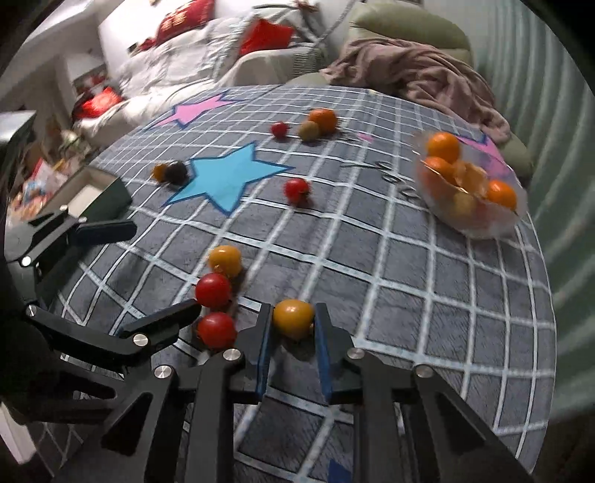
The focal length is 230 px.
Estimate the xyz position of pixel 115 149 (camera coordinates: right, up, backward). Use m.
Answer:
(-0.371, 0.220, -0.338)

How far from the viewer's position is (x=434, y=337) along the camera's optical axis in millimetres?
114

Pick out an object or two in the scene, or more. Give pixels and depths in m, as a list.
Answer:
- yellow tomato [293, 315]: 0.110 m

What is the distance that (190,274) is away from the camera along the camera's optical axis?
0.152 meters

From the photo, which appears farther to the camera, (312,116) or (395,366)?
(312,116)

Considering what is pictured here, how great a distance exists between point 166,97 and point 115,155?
1.099 metres

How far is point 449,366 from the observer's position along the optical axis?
0.332ft

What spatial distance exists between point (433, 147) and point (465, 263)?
0.110m

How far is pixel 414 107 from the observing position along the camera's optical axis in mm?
340

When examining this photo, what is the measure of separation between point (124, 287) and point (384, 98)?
525mm

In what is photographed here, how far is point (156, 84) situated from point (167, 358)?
2.331 m

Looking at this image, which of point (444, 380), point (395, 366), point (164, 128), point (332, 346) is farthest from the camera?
point (164, 128)

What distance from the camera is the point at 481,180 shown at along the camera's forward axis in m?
0.125

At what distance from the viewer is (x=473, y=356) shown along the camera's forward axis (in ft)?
0.333

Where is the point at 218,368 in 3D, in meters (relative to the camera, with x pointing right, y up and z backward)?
(-0.025, -0.040, -0.070)

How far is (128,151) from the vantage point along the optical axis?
1.037 ft

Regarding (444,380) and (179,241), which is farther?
(179,241)

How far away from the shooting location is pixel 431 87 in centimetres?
51.1
